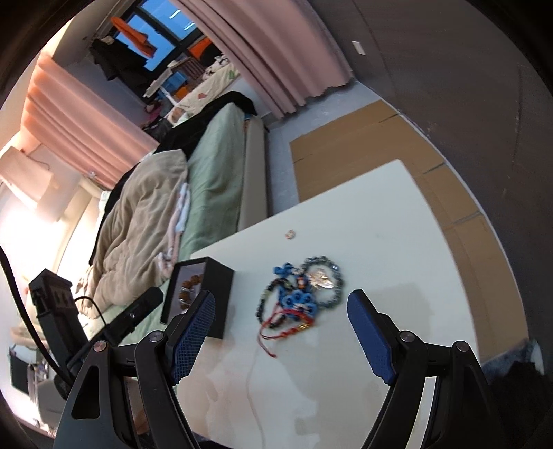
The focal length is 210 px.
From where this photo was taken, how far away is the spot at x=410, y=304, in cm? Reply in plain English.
Along the camera's viewing axis, the spot at x=410, y=304 is 17.4 cm out.

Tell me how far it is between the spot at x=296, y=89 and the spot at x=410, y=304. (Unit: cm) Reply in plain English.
The estimated distance from the spot at x=410, y=304 to the spot at x=296, y=89 is 158.2 cm.

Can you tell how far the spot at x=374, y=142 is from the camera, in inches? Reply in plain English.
The camera is separated from the spot at x=374, y=142 by 34.6 in.

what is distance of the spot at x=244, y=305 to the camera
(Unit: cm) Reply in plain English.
From the lens, the spot at x=244, y=305 is about 29.7 cm away.

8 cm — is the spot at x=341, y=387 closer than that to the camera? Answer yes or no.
No.

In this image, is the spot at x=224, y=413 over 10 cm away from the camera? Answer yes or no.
Yes.

